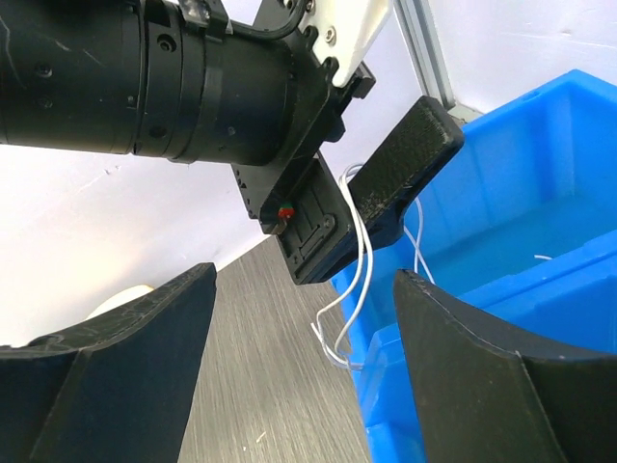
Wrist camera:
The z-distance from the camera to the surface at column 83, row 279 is 541 mm.
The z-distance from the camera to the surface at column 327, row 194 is 164 mm.
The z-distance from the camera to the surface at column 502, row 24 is 374 mm.
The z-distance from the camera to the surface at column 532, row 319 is 181 mm.
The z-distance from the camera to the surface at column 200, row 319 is 130 mm.
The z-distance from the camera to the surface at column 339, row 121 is 147 mm.
